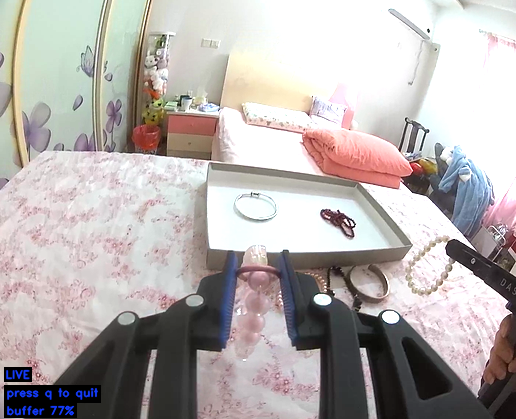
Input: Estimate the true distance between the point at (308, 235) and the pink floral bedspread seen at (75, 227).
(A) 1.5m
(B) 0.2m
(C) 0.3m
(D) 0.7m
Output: C
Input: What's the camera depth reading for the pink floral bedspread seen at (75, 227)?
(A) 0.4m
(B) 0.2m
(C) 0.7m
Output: B
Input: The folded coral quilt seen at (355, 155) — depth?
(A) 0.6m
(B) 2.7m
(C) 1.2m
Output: C
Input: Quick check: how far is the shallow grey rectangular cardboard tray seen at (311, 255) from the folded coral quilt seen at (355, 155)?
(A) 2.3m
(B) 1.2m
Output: B
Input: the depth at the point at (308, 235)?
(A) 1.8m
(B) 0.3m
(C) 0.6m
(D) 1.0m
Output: B
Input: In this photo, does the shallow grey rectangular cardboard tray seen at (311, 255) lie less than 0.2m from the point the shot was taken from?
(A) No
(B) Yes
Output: A
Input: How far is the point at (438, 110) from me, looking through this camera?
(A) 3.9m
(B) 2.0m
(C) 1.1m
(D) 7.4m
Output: B
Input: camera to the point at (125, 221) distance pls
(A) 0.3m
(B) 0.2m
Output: A
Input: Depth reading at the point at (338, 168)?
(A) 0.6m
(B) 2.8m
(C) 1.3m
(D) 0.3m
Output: C
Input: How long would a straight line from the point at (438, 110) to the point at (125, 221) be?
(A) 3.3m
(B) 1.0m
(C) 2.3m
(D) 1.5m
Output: A
